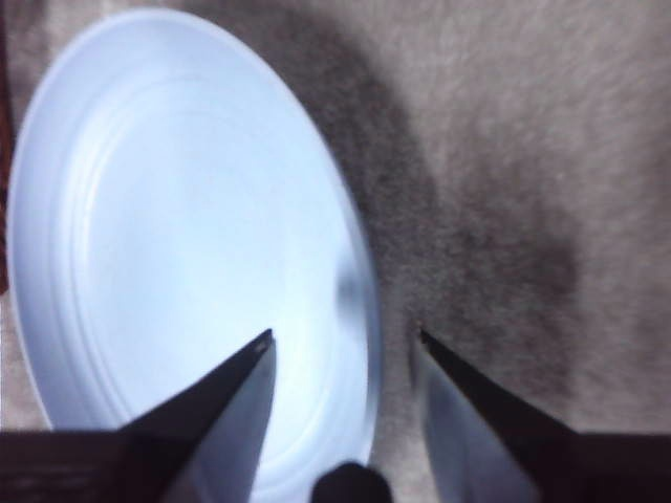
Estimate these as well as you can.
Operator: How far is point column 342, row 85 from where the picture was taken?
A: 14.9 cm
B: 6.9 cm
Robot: A
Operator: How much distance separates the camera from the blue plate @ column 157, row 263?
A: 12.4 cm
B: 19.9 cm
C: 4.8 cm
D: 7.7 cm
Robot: B
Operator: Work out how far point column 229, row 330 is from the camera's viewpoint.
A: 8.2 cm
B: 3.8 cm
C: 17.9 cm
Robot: C
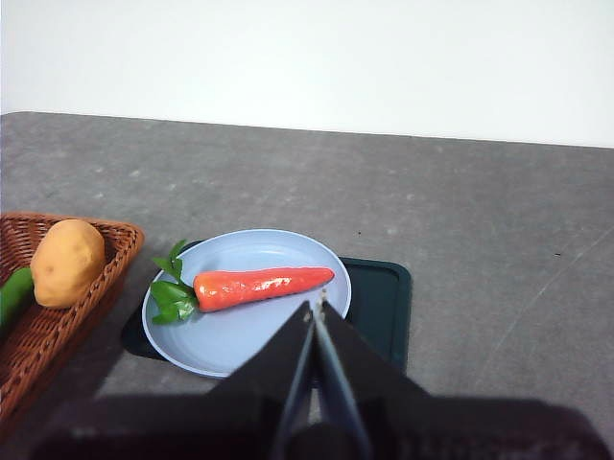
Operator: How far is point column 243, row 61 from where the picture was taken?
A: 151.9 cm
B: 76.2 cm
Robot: B
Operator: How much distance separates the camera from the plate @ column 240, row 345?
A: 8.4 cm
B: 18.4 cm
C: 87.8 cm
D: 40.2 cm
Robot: D
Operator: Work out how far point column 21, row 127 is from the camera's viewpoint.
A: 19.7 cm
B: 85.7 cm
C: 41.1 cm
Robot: B
